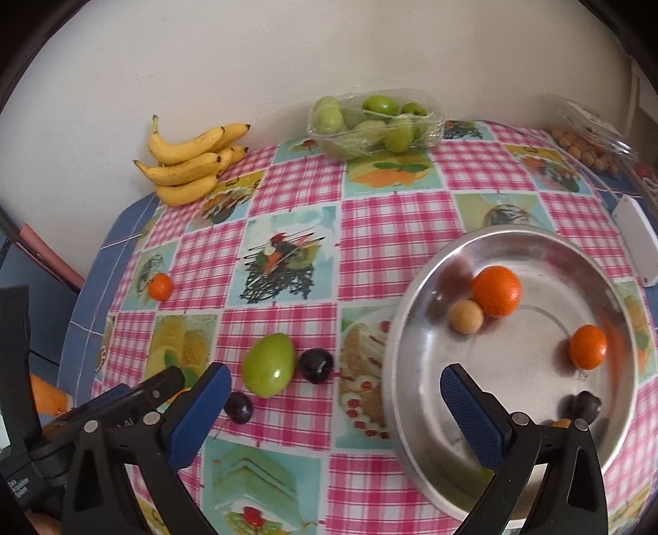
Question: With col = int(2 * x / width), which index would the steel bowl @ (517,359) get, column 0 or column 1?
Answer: column 1

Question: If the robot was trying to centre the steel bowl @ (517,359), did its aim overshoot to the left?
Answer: yes

